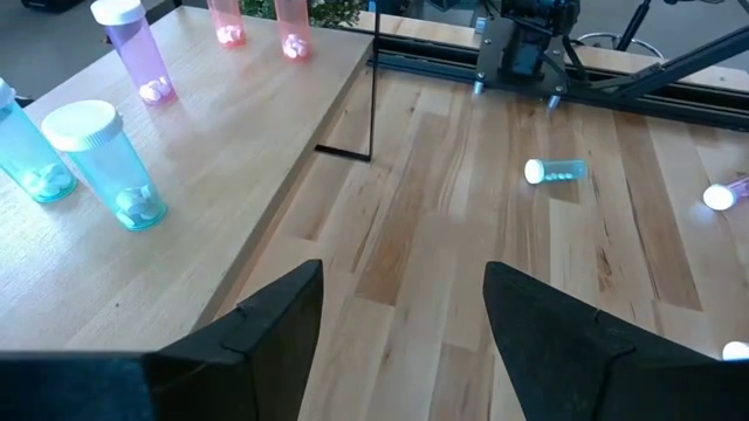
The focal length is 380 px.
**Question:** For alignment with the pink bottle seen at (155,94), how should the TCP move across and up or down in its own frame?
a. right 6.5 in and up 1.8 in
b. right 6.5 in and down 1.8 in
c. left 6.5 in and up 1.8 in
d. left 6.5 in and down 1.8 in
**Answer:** c

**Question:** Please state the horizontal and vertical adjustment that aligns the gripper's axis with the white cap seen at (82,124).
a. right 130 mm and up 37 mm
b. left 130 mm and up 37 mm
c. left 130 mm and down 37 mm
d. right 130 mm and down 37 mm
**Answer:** b

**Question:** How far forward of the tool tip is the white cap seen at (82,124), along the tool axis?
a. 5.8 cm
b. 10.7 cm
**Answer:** a

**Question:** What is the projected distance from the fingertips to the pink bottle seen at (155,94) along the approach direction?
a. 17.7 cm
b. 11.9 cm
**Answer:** a

